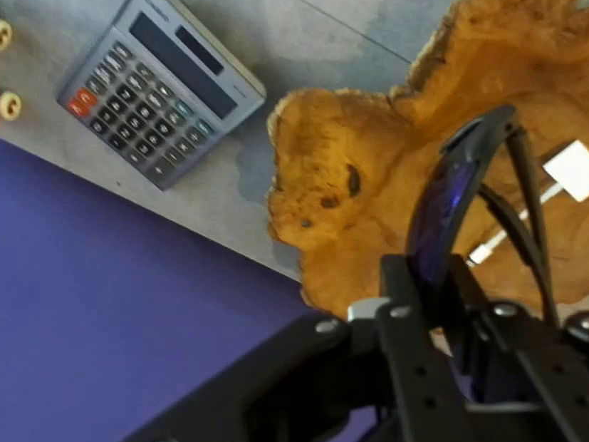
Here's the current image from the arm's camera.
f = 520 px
1. What distance separates pixel (140, 438) from pixel (501, 410) in inches?
2.5
2. If you measured straight from pixel (295, 308) to pixel (483, 53) with a ruler, what would you get in inches?
10.2
3. Determine the distance from pixel (33, 316) to pixel (408, 28). Give it in inches.
12.8
4. Of pixel (241, 182) and pixel (408, 28), which one is farther from the camera?
pixel (241, 182)
5. what is distance of pixel (140, 438) to the camera
Give it in inches.
3.5
6. farther from camera: pixel (483, 53) or pixel (33, 316)?
pixel (33, 316)
7. depth check: pixel (295, 308) beyond pixel (501, 410)?
Yep.
